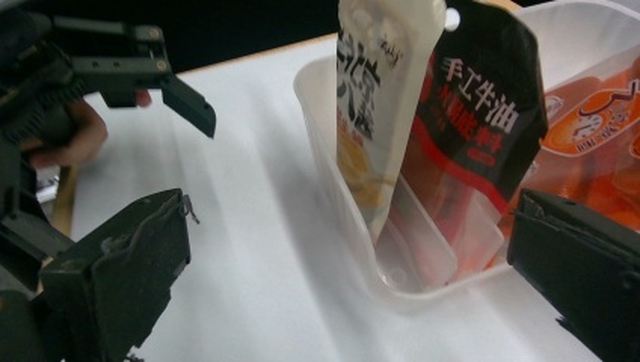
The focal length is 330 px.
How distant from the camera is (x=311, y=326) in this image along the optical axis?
0.196 m

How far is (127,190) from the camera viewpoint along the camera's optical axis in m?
0.267

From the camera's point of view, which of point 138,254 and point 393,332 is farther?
point 393,332

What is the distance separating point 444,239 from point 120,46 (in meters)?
0.228

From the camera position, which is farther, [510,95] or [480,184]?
[480,184]

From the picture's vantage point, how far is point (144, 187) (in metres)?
0.268

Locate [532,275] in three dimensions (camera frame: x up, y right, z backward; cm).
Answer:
(-2.3, 5.2, -7.9)

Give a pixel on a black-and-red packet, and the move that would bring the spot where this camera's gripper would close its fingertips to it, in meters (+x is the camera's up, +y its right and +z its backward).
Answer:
(476, 113), offset (0.032, 0.051, -0.013)

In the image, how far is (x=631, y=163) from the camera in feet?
0.481

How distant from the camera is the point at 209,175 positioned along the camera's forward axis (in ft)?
0.889

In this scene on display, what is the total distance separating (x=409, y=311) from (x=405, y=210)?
6.2 centimetres

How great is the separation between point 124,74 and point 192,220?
10.9 cm

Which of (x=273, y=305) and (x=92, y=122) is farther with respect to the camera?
(x=92, y=122)

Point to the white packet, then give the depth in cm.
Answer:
(378, 91), 12.5 cm

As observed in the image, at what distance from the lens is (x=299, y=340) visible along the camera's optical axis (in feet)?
0.629

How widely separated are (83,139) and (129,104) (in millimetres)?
69

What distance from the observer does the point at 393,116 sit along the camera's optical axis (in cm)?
12.5

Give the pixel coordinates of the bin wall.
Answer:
(332,159)

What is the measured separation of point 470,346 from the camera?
184 millimetres

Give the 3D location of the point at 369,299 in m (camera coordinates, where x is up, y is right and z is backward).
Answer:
(-0.074, 0.031, -0.203)
